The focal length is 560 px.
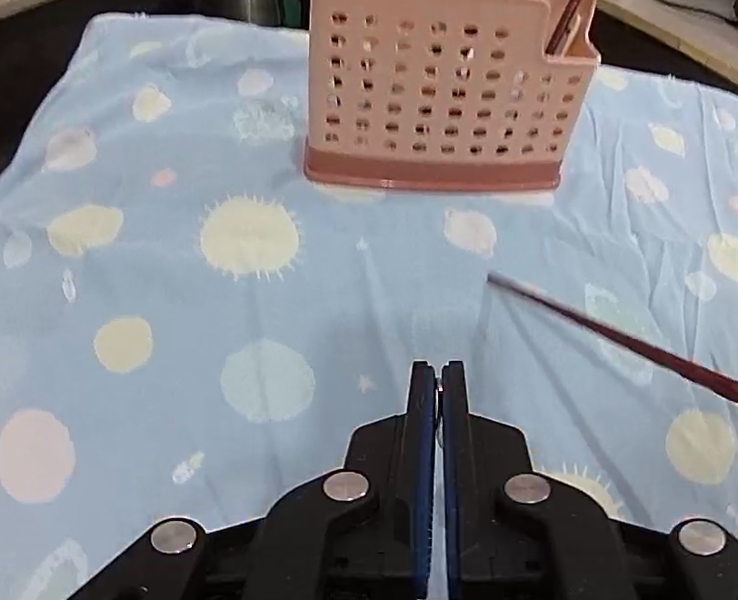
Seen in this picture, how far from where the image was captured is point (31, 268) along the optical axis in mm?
298

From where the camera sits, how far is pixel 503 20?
0.280 metres

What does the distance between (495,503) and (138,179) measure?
1.147 ft

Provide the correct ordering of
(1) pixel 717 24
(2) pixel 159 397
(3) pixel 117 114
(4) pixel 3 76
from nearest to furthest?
(2) pixel 159 397
(3) pixel 117 114
(4) pixel 3 76
(1) pixel 717 24

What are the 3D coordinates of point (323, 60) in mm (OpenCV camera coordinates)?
(-30, -140, 308)

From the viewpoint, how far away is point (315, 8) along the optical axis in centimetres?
28.4

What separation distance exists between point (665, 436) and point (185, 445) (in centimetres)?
24.3

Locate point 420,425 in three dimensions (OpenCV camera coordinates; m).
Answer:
(0.009, 0.023, 0.099)

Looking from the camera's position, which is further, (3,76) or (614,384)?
(3,76)

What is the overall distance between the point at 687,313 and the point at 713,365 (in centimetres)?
4.0

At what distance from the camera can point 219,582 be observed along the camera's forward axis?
0.229 ft

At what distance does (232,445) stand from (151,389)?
0.168ft

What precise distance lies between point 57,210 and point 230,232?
0.409 ft

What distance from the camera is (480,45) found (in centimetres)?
29.3

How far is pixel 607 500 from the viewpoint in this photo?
0.797 ft

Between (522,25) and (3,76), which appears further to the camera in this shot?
(3,76)

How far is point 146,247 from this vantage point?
318 mm

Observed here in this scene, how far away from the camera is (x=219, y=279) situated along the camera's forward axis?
0.312 meters

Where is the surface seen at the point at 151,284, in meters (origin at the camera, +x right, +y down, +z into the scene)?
(-0.124, -0.006, 0.303)

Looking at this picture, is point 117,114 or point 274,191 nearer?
point 274,191

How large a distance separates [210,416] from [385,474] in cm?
19.2

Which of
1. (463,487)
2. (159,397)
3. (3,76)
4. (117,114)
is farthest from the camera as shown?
(3,76)

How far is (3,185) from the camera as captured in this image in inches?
13.23
